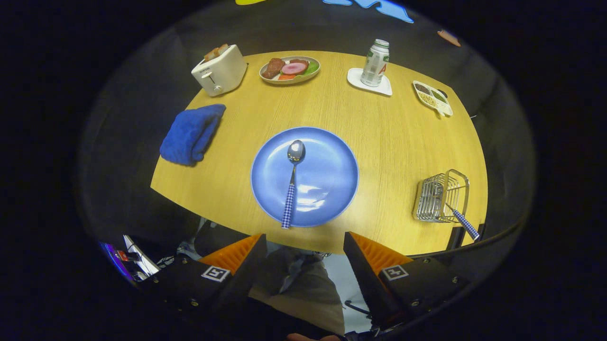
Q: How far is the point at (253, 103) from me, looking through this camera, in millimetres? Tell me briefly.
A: The z-distance from the camera to the point at (253, 103) is 374 millimetres.
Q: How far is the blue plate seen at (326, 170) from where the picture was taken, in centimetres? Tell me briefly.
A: The z-distance from the camera to the blue plate seen at (326, 170) is 30.1 centimetres.
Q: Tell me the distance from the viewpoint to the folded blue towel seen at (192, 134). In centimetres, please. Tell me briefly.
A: The camera is separated from the folded blue towel seen at (192, 134) by 28.3 centimetres.
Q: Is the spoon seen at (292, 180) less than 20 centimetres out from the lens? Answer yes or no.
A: no
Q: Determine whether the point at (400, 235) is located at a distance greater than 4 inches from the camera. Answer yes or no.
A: yes
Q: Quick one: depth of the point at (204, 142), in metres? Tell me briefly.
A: The distance between the lens and the point at (204, 142) is 0.320 metres.
